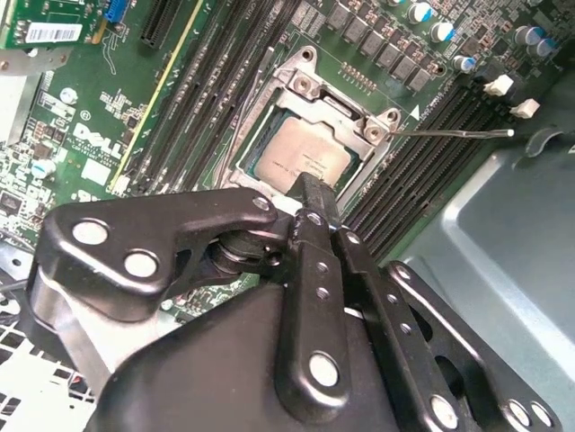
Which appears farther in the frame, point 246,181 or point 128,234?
point 246,181

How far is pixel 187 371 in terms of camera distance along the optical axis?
57 millimetres

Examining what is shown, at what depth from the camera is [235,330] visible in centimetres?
6.9

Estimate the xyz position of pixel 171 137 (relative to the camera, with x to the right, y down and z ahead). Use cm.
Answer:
(-6.3, -4.2, 19.4)

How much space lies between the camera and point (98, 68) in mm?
180

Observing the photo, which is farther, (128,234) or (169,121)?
(169,121)

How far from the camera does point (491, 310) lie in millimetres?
162

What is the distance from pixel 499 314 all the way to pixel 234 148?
155 mm

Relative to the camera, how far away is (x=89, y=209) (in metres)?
0.073

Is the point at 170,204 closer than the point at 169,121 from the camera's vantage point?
Yes

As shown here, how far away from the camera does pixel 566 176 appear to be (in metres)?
0.165

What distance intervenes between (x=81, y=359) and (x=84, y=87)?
16.6cm

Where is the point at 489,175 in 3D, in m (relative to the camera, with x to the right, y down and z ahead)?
(0.120, -0.023, 0.209)

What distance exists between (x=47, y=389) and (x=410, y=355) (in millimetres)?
255

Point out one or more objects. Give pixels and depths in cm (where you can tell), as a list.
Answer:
- cpu [303,157]: 19.7 cm
- motherboard socket [305,86]: 18.3 cm
- thin socket lever [449,132]

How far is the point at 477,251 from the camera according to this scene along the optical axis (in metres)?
0.189

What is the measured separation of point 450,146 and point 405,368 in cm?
16.5

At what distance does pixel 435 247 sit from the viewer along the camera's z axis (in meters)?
0.214
